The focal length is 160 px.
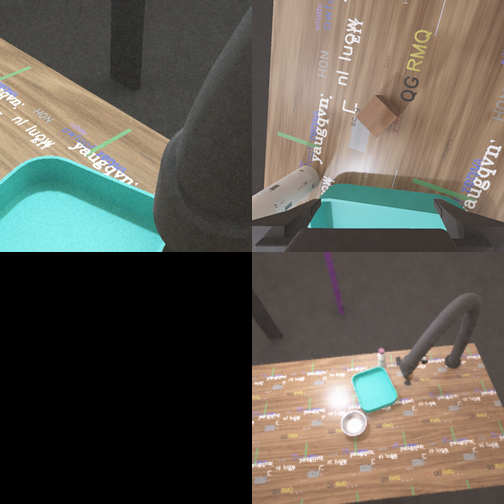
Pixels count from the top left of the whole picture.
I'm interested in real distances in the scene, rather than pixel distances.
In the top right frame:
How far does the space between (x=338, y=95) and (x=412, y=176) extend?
0.507 feet

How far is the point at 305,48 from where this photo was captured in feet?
0.75

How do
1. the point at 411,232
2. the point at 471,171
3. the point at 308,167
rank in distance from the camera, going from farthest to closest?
the point at 308,167 → the point at 471,171 → the point at 411,232

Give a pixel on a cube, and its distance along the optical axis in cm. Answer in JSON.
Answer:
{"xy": [378, 115], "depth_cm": 18.2}

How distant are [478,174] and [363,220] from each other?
182mm

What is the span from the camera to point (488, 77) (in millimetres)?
176

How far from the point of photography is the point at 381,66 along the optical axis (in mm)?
206

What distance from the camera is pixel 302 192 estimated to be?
229 millimetres

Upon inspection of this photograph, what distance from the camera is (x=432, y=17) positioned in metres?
0.18

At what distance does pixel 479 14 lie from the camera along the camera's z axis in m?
0.17

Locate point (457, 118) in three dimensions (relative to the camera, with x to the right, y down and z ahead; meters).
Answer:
(0.097, -0.008, 0.193)

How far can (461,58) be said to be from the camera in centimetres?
18.0

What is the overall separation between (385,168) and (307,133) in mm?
136

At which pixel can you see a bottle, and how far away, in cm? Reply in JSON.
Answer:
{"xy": [267, 203], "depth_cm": 18.5}

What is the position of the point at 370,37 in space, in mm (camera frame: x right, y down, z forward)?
(-9, -112, 202)

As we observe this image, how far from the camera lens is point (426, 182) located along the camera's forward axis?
0.22m

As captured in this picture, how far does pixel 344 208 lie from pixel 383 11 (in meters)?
0.29

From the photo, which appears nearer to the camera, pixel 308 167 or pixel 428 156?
pixel 428 156
